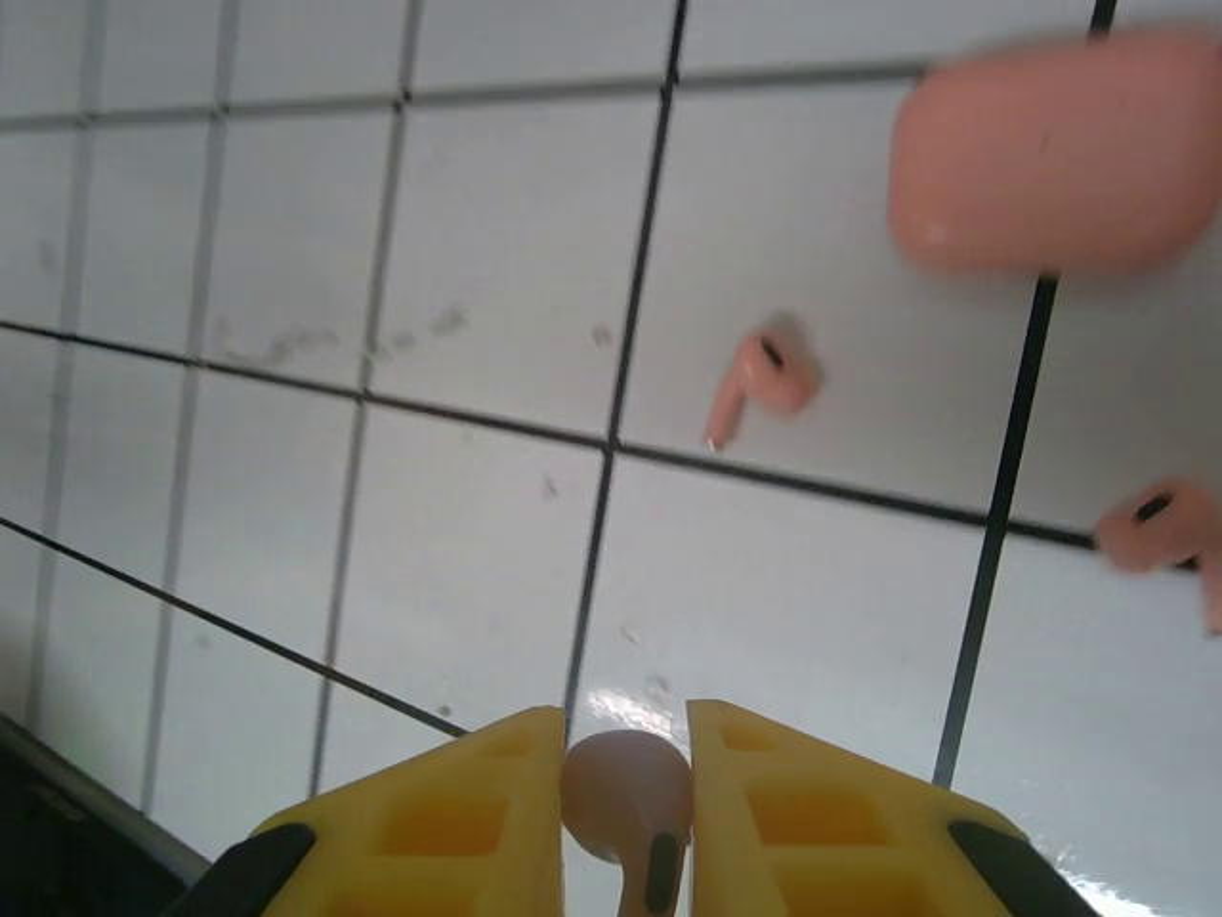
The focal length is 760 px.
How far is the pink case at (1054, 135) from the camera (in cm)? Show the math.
True size ≈ 4.4 cm
Edges: (1054, 44), (1054, 270)
Size in pixels = 270 − 44 = 226 px
Distance from the camera = focal length × true size ÷ size in pixels = 760 × 4.4 ÷ 226 = 14.8 cm
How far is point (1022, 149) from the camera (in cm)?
14.9
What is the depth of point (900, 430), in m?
0.18
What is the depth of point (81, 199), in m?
0.35
